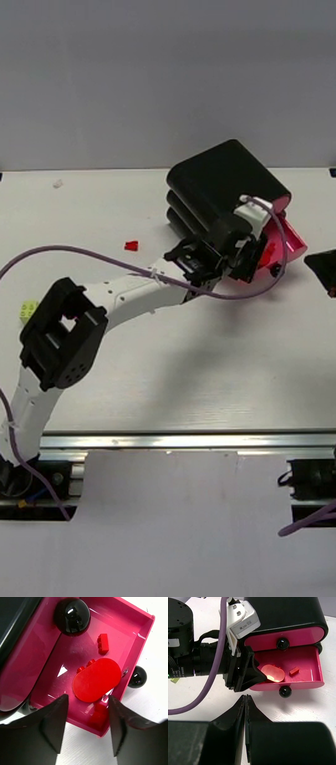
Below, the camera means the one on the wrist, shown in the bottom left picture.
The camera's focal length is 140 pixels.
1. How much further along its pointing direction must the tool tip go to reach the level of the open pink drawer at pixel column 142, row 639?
7.3 cm
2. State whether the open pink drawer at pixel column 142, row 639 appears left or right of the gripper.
right
